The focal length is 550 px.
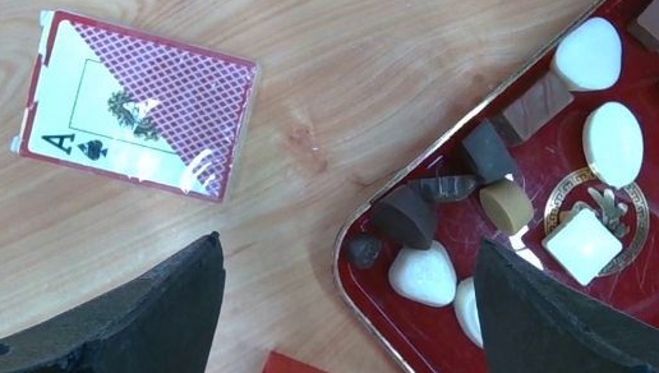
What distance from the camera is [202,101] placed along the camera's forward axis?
0.801 feet

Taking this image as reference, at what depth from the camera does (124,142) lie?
24.3 centimetres

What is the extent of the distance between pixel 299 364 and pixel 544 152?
157 millimetres

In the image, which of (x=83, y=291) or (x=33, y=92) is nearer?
(x=33, y=92)

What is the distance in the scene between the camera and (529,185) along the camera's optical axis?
0.268 metres

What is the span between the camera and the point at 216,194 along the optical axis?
9.65 inches

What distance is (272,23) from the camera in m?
0.265

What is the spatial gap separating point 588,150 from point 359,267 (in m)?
0.122

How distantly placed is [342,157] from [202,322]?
0.152 meters

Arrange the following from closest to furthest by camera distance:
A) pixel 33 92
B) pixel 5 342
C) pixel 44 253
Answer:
pixel 5 342 → pixel 33 92 → pixel 44 253

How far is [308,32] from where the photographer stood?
0.873ft

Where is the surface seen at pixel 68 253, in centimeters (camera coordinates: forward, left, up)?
(26.3, 12.2, -3.1)

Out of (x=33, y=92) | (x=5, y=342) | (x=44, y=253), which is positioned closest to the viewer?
(x=5, y=342)

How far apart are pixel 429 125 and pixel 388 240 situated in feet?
0.196

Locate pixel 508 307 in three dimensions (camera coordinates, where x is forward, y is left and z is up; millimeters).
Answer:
(116, -38, -26)

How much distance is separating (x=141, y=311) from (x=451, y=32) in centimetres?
22.0

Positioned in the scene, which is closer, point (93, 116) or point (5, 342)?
point (5, 342)

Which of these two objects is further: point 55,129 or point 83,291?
point 83,291

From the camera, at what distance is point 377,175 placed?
10.57 inches

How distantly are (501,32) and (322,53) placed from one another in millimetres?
89

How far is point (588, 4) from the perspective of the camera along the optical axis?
27.1 centimetres

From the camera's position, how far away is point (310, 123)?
0.875ft

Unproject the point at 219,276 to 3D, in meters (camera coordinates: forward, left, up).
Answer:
(0.144, 0.028, -0.023)
